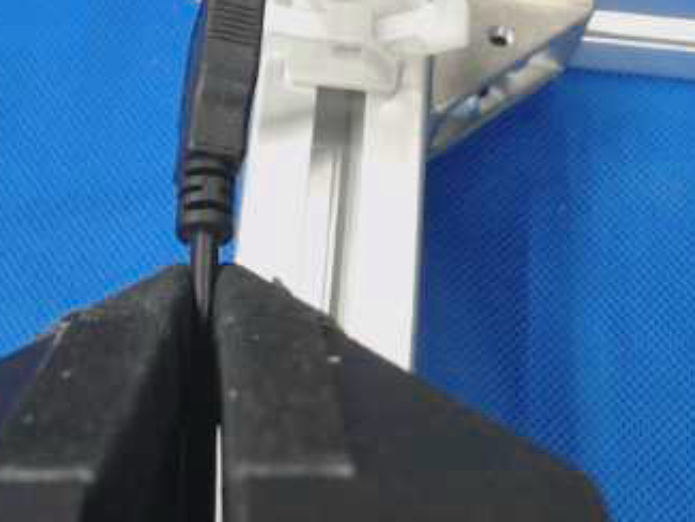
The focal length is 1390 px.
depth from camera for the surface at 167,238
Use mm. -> That's 256 mm.
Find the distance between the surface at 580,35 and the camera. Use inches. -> About 10.0 in from the camera.
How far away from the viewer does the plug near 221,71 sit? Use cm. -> That's 16.4 cm.
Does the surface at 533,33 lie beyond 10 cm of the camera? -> Yes
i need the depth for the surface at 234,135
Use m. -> I'd estimate 0.162 m.
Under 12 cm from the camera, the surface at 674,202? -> No
